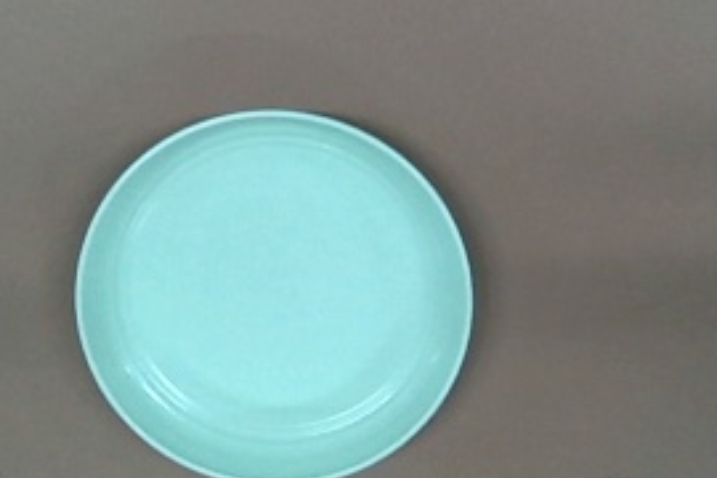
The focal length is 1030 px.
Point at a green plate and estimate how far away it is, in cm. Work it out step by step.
Location: (274, 301)
Endpoints: (75, 298), (474, 298)
Span in the image = 474 − 75 = 399 px
Real span ≈ 19.9 cm
Distance = focal length × real span ÷ span in the image = 1030 × 19.9 ÷ 399 = 51.4 cm
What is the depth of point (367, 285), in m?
0.534
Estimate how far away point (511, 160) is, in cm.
52.4
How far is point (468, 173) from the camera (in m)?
0.525
